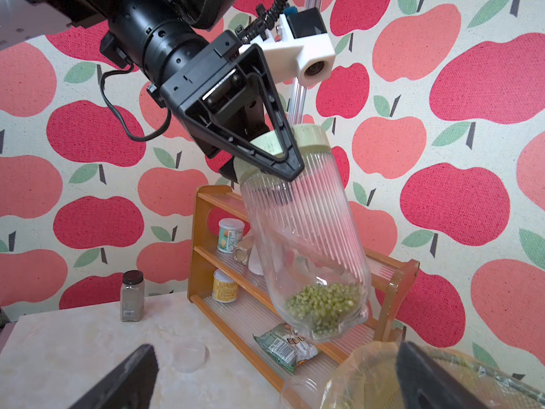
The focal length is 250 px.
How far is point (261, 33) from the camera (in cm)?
18.7
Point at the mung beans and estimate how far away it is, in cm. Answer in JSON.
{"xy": [324, 306], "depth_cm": 16.8}
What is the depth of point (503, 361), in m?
0.424
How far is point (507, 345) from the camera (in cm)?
42.0
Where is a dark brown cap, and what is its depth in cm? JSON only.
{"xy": [133, 277], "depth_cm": 58.5}
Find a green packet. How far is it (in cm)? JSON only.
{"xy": [282, 345], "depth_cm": 55.8}
